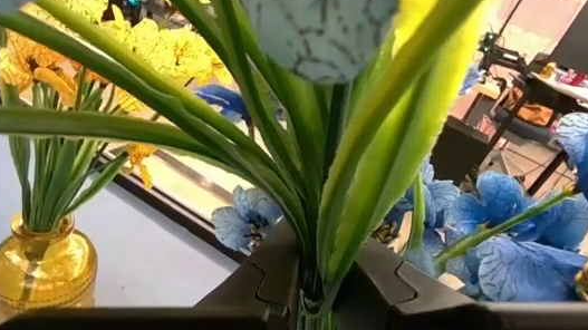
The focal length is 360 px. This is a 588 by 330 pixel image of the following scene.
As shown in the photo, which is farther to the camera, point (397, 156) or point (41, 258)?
point (41, 258)

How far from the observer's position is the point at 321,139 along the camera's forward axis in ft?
0.246

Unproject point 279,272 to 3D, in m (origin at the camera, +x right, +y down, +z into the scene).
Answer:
(-0.003, 0.021, 0.070)

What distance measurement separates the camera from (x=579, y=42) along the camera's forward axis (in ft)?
7.975

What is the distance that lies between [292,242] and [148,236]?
36.2 centimetres

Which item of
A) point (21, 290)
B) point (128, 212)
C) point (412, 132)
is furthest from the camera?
point (128, 212)

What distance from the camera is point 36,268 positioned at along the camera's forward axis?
0.220m

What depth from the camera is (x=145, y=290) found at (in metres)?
0.346

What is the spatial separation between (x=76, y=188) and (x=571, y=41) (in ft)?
10.152

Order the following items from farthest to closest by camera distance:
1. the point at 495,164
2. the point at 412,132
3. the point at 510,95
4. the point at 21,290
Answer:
the point at 495,164 > the point at 510,95 > the point at 21,290 > the point at 412,132

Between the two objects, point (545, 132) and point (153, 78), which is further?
point (545, 132)

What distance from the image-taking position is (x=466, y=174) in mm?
2432

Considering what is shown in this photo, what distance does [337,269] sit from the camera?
0.080 m

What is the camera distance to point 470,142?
2.325 m

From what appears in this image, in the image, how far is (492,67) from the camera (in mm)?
2681

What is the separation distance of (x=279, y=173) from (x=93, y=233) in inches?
14.67

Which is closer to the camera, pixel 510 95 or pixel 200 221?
pixel 200 221

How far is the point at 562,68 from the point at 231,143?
125.34 inches

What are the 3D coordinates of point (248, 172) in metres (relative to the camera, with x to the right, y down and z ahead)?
(-0.010, 0.002, 0.081)

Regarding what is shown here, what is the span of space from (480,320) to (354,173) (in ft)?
0.120

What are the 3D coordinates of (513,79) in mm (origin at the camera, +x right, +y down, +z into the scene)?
(1636, -635, 2739)

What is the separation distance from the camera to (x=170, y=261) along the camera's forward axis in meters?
0.384

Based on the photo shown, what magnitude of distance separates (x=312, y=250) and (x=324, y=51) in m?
0.046
